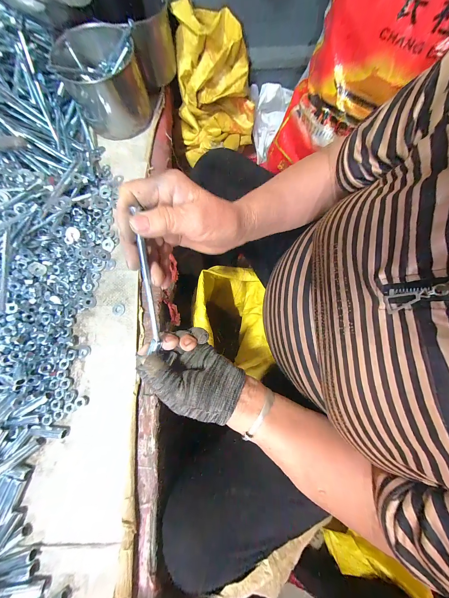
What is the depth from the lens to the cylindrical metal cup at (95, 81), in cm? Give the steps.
Edges: (83, 24), (118, 140)
Real span parallel to the image plane ≈ 22.0 cm
Span in pixels = √((118 − 83)² + (140 − 24)²) = 121 px
Focal length ≈ 210 px
Distance = focal length × real span ÷ span in pixels = 210 × 22.0 ÷ 121 = 38.2 cm
